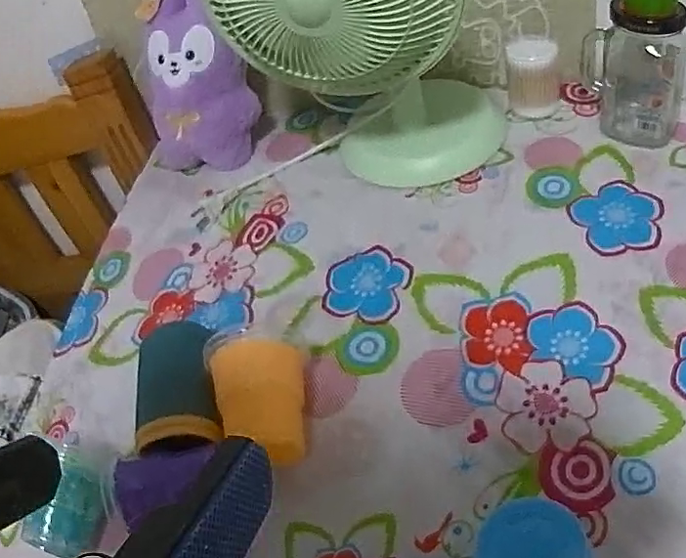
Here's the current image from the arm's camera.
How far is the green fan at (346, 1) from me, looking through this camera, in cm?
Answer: Looks like 39.5 cm.
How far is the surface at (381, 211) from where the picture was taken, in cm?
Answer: It's 55.9 cm away.
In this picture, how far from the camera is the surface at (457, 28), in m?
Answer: 0.421 m or so.
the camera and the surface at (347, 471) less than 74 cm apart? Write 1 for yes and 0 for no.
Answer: 1
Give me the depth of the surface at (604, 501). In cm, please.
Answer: Somewhere near 32.7 cm.
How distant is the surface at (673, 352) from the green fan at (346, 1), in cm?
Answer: Somewhere around 34.3 cm.
